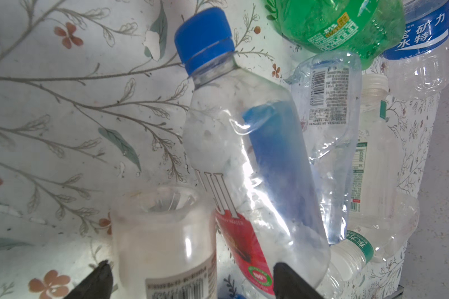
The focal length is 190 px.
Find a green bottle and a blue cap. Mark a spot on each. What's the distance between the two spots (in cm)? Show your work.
Green bottle: pixel (359, 26), depth ≈ 14.4 cm
Blue cap: pixel (204, 41), depth ≈ 9.6 cm
Offset across the image ≈ 12.8 cm
Depth offset = 14.4 - 9.6 = 4.8 cm
Total distance = √(offset across the image² + depth offset²) = √(12.8² + 4.8²) = 13.7 cm
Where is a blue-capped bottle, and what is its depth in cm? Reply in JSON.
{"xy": [243, 142], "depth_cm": 9.7}
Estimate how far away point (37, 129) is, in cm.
10.0
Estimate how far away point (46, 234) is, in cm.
10.7
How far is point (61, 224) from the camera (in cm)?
11.0
